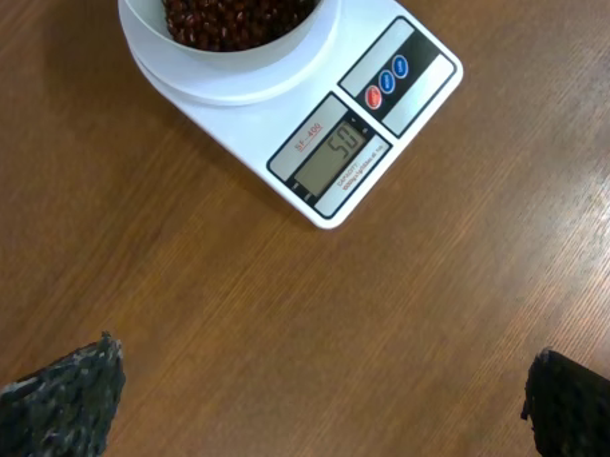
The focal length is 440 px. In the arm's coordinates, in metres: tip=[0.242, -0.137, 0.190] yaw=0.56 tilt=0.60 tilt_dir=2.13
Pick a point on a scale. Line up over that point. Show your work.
Scale: pixel (319, 116)
Going straight down, the gripper lands at: (328, 309)
Offset right in the picture ≈ -0.009 m
Offset up in the picture ≈ 0.127 m
Picture right, in the arm's axes = (cos(yaw), sin(yaw)) = (cos(0.56), sin(0.56)) = (0.847, 0.531)
Picture up, in the arm's axes = (-sin(yaw), cos(yaw)) = (-0.531, 0.847)
Move = offset right * picture right + offset up * picture up = -0.009 * (0.847, 0.531) + 0.127 * (-0.531, 0.847) = (-0.075, 0.103) m
Target = tip + move = (0.242, -0.137) + (-0.075, 0.103) = (0.167, -0.034) m
Length of the move = sqrt((-0.075)^2 + 0.103^2) = 0.127 m
Lined up to begin with (within 0.02 m)? 0.127 >= 0.02, so no
